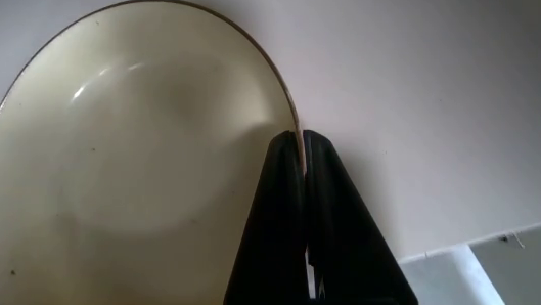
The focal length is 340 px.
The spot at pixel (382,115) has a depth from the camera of 14.5 cm.
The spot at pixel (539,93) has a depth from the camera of 13.1 cm.
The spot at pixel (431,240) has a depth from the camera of 12.7 cm.
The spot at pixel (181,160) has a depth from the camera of 16.3 cm.
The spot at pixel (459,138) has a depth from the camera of 13.3 cm.
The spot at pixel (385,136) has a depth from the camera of 14.2 cm.
